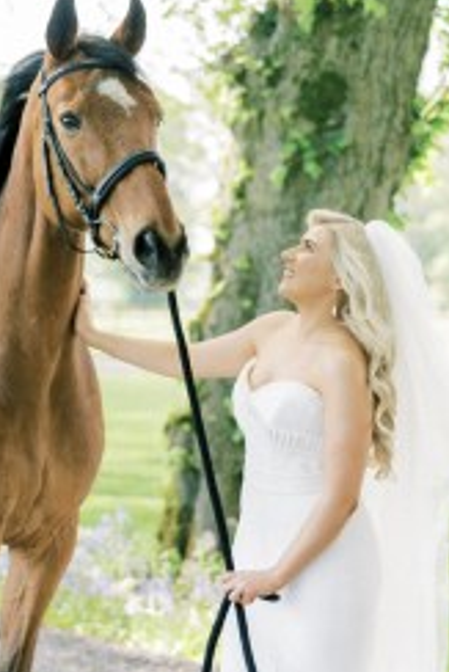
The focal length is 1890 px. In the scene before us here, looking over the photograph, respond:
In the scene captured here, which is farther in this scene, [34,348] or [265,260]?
[265,260]

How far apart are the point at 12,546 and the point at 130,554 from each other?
518 centimetres

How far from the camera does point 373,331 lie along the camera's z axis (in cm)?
489

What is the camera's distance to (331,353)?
4833mm

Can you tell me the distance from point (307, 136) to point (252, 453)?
16.8ft

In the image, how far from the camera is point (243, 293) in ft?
34.1

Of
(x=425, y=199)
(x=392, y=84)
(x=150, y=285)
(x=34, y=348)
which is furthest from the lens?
(x=425, y=199)

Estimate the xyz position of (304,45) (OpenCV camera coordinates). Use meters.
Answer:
(0.43, -1.56, 10.12)

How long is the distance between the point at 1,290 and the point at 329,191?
197 inches

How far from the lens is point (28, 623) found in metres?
5.60

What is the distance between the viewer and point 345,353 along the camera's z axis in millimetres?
4831

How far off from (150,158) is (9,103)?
812 millimetres

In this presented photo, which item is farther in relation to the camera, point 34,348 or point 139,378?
point 139,378

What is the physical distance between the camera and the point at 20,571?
221 inches

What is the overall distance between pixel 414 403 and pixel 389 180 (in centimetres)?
509

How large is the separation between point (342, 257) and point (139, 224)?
0.73 meters

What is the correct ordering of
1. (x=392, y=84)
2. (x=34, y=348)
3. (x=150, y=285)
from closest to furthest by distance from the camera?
(x=150, y=285)
(x=34, y=348)
(x=392, y=84)

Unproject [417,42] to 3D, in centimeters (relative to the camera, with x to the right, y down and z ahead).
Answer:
(102, -156, 1005)

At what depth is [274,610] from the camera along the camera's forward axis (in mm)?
4982

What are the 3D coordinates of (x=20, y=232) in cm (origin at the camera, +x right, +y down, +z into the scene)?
(-56, -28, 518)

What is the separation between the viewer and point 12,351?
5247mm

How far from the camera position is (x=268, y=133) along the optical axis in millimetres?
10242

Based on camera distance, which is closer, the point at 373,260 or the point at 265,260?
the point at 373,260
